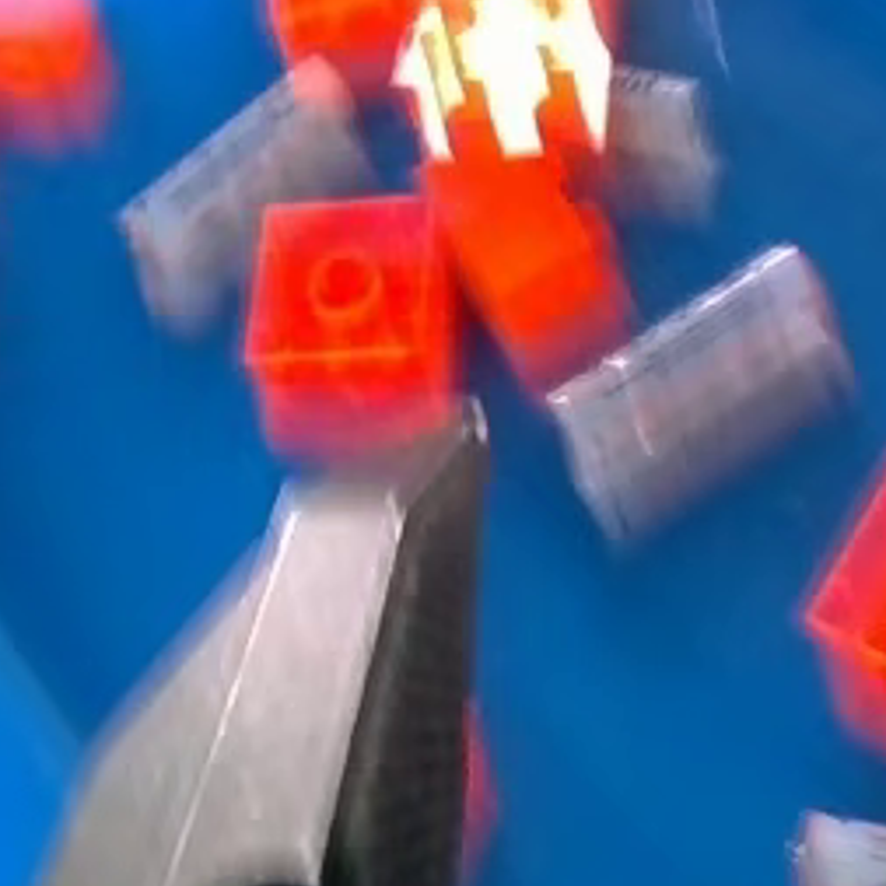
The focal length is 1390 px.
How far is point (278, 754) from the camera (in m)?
0.063
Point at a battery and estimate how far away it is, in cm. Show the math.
Location: (698, 390)
Opposite edges: (576, 479), (831, 312)
Span in the image = sqrt((831 - 576)^2 + (479 - 312)^2) = 305 px
Real span ≈ 4.5 cm
Depth = focal length * real span / span in the image = 1390 * 4.5 / 305 = 20.5 cm
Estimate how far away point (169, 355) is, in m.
0.226
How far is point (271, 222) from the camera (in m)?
0.216
